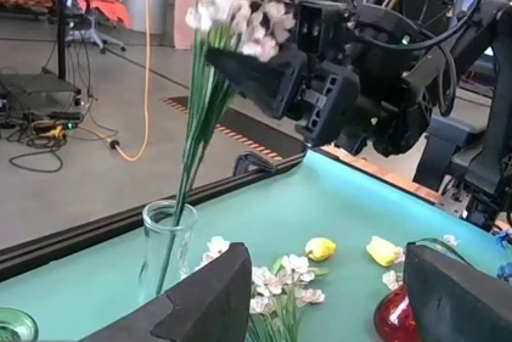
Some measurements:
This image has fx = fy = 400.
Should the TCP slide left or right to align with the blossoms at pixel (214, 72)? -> left
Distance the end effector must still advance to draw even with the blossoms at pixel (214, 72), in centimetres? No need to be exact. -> about 23 cm
